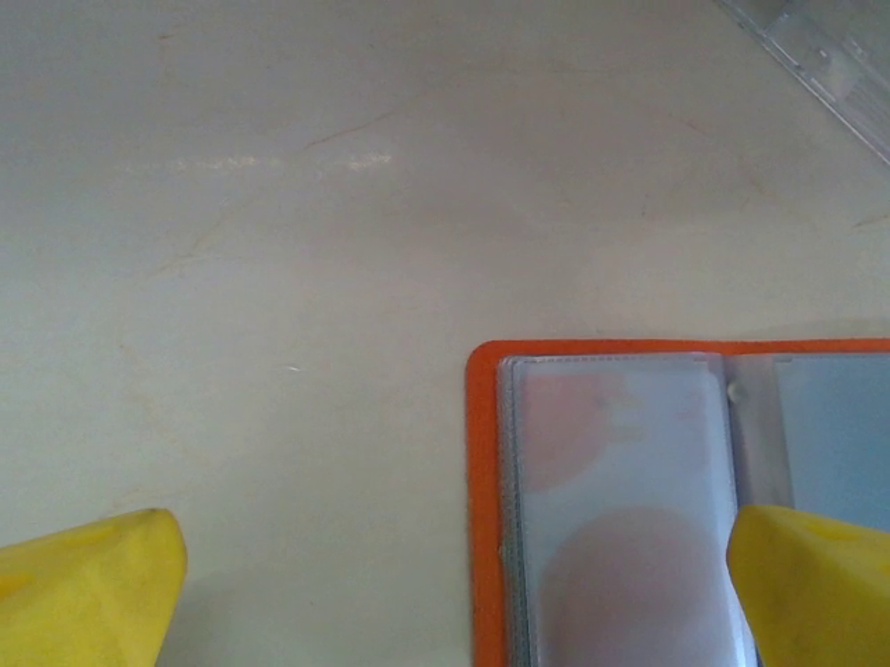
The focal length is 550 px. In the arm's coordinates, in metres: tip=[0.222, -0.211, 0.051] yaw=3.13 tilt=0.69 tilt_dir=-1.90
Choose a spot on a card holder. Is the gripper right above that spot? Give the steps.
Card holder: pixel (483, 487)
Where the gripper would land: (415, 510)
Gap right in the picture ≈ 0.017 m
Gap up in the picture ≈ 0.005 m
Picture right, in the arm's axes = (cos(yaw), sin(yaw)) = (cos(3.13), sin(3.13)) = (-1.000, 0.012)
Picture up, in the arm's axes = (-sin(yaw), cos(yaw)) = (-0.012, -1.000)
Move = gap right · picture right + gap up · picture up = 0.017 · (-1.000, 0.012) + 0.005 · (-0.012, -1.000) = (-0.017, -0.005) m
New position = tip + move = (0.222, -0.211) + (-0.017, -0.005) = (0.205, -0.216) m
Length of the move = √((-0.017)² + (-0.005)²) = 0.018 m
Lined up (within 0.02 m)? 0.018 < 0.02, so yes
